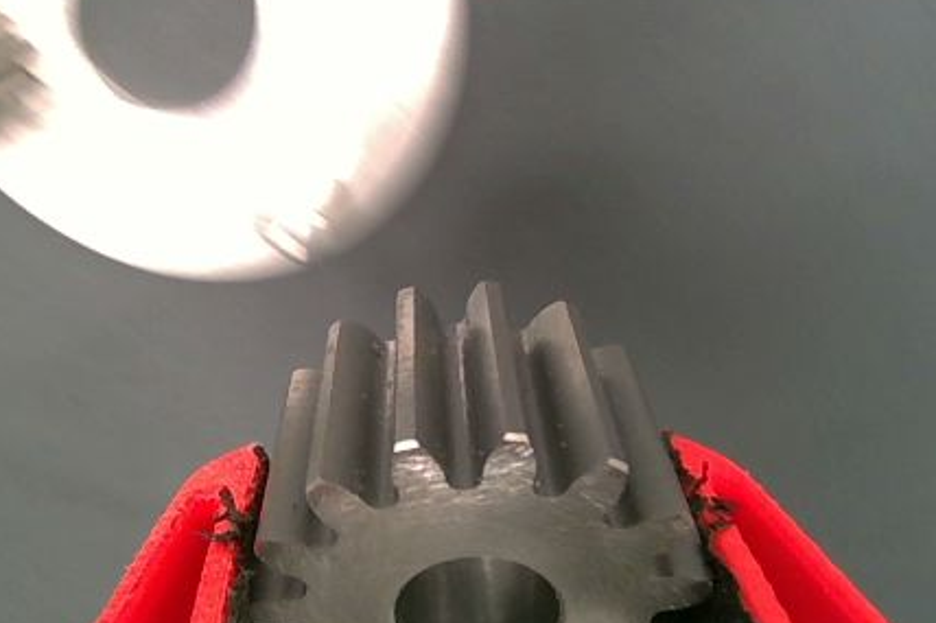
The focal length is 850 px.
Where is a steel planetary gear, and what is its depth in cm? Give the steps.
Pixel: (475, 538)
Endpoints: (264, 511), (692, 524)
Span in the image = √((692 - 264)² + (524 - 511)²) = 428 px
Actual span ≈ 3.8 cm
Distance from the camera = focal length · actual span / span in the image = 850 · 3.8 / 428 = 7.5 cm
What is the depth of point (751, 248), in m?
0.211
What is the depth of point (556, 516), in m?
0.073
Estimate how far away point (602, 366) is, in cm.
8.9
